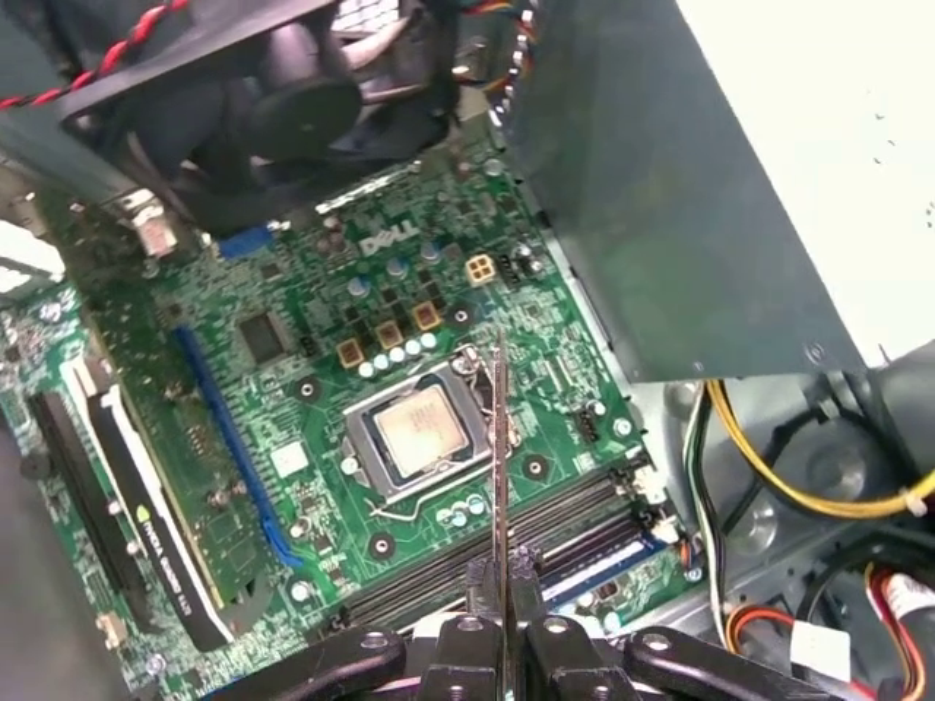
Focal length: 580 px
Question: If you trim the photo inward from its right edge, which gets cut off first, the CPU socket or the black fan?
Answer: the CPU socket

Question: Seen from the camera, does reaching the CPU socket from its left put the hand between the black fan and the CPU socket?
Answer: yes

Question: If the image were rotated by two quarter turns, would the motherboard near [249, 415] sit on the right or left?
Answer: right

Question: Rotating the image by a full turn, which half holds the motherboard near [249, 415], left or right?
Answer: left

